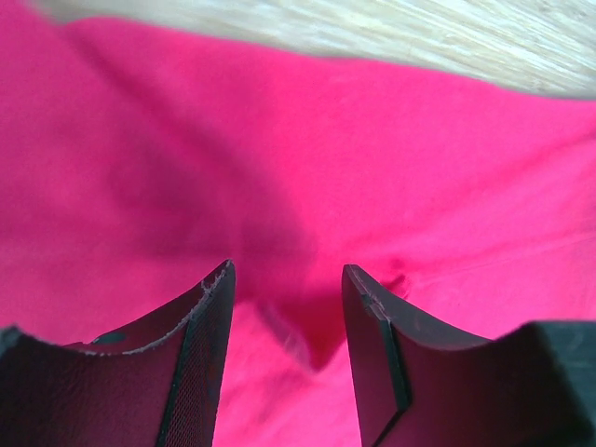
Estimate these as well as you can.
how much behind the spot at pixel 189,134 is the spot at pixel 289,393
Use cm. Number only.
5.4

Compute the norm of the vector from the spot at pixel 582,243 to the spot at pixel 289,393. Use cm. Number only.
26.3

Can you tell me which is farther away, the spot at pixel 322,374 or the spot at pixel 582,228?
spot at pixel 582,228

How far is the spot at pixel 582,243 from me, looking through this camera (cm)? Number only.
28.9

